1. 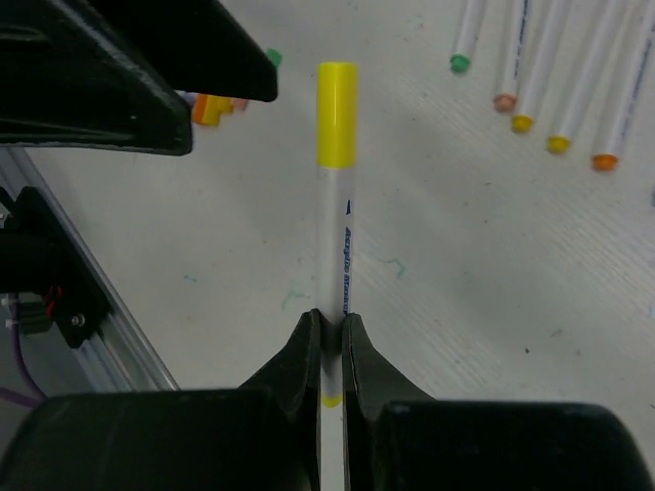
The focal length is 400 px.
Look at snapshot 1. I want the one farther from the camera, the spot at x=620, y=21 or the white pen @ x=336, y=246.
The spot at x=620, y=21.
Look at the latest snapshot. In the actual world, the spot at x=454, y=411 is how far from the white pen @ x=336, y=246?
Roughly 10 cm.
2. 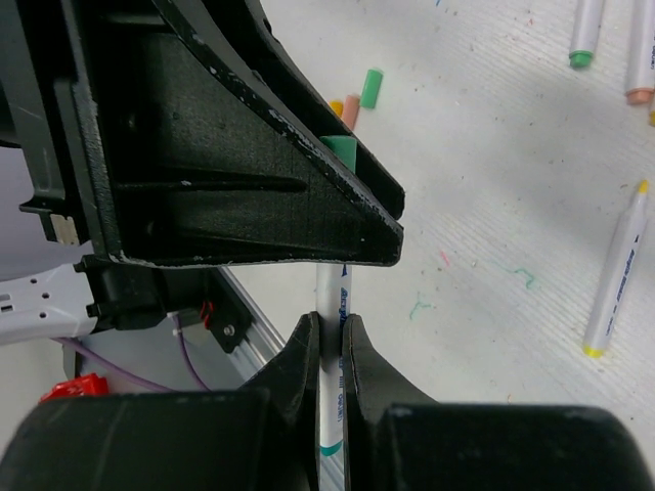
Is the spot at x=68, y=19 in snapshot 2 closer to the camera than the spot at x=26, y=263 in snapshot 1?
Yes.
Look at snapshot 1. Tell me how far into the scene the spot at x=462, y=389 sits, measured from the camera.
Roughly 26 cm.
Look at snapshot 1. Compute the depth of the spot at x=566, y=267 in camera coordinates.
Roughly 24 cm.
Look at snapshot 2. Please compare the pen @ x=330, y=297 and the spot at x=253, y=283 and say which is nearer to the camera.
The pen @ x=330, y=297.
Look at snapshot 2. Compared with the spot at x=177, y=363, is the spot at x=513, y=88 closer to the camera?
Yes.
